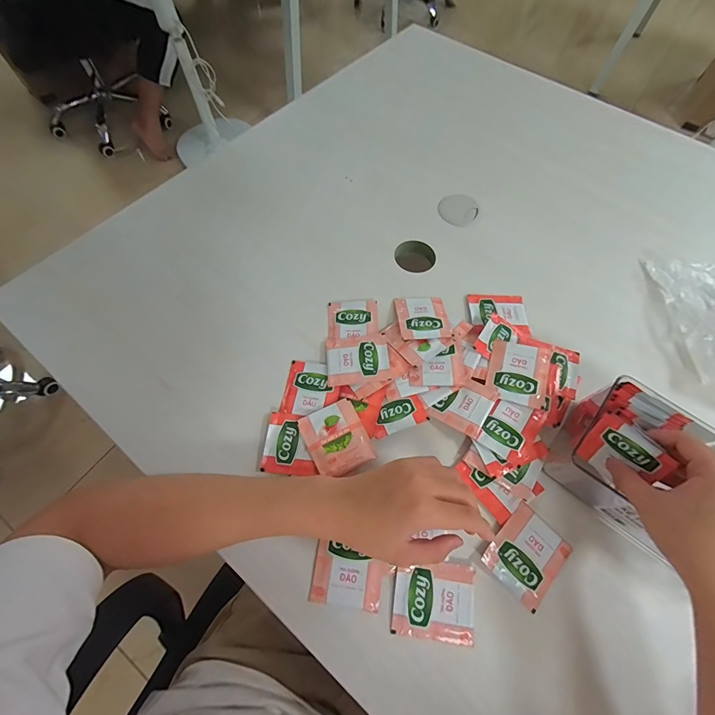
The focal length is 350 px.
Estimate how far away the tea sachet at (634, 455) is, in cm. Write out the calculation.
Endpoints: (591, 427), (672, 487)
Actual size ≈ 9.9 cm
Size in the image = √((672 − 591)² + (487 − 427)²) = 101 px
Distance = focal length × actual size / size in the image = 350 × 9.9 / 101 = 34.3 cm
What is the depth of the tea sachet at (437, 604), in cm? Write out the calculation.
Endpoints: (392, 604), (473, 604)
Actual size ≈ 7.7 cm
Size in the image = 473 − 392 = 81 px
Distance = focal length × actual size / size in the image = 350 × 7.7 / 81 = 33.3 cm
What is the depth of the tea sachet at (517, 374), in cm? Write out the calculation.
Endpoints: (536, 341), (536, 409)
Actual size ≈ 8.0 cm
Size in the image = 409 − 341 = 68 px
Distance = focal length × actual size / size in the image = 350 × 8.0 / 68 = 41.2 cm
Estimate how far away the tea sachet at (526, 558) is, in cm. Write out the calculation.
Endpoints: (498, 530), (552, 582)
Actual size ≈ 7.4 cm
Size in the image = √((552 − 498)² + (582 − 530)²) = 75 px
Distance = focal length × actual size / size in the image = 350 × 7.4 / 75 = 34.5 cm
